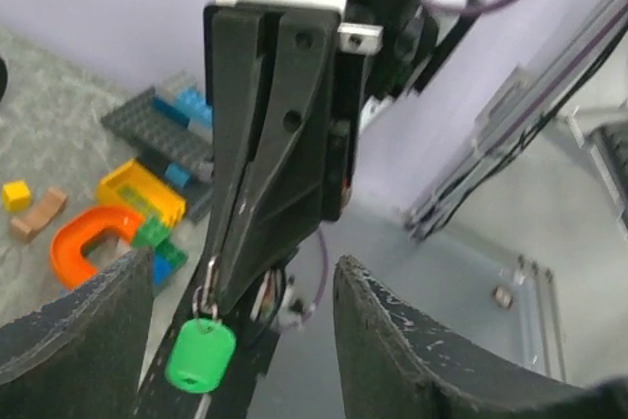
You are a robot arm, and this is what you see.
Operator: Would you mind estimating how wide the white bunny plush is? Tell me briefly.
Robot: This photo doesn't show any white bunny plush.
